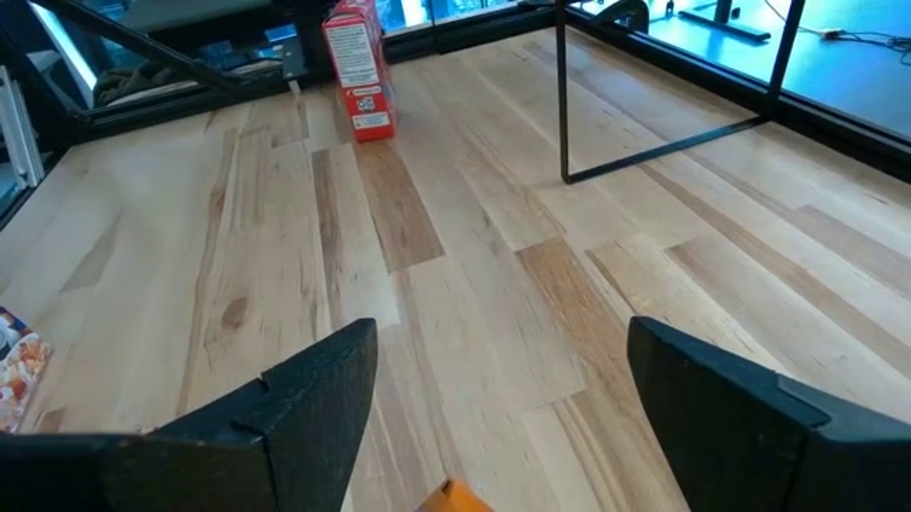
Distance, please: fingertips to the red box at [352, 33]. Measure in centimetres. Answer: 40.3 cm
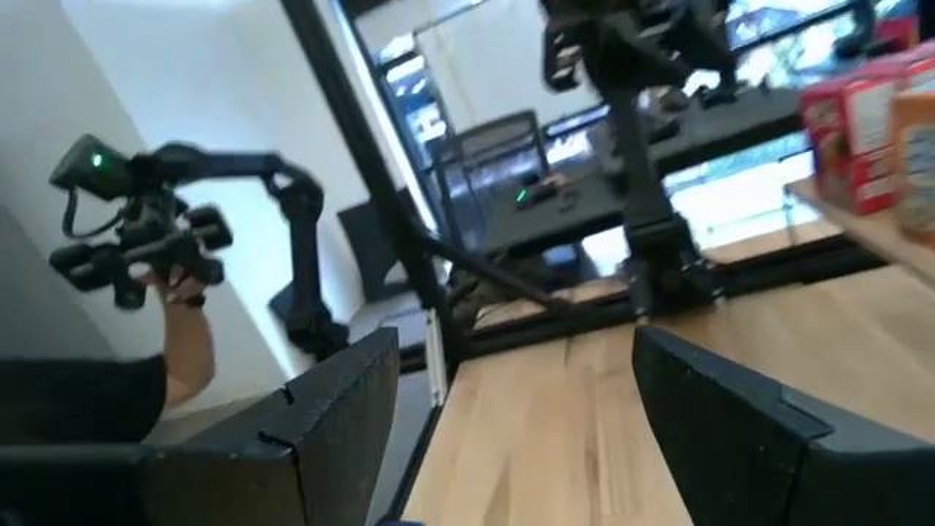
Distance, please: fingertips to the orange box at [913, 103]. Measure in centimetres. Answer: 41.5 cm
